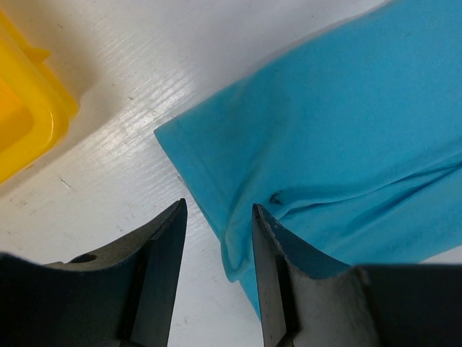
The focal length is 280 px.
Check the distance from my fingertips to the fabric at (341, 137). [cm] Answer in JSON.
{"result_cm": 11.5}

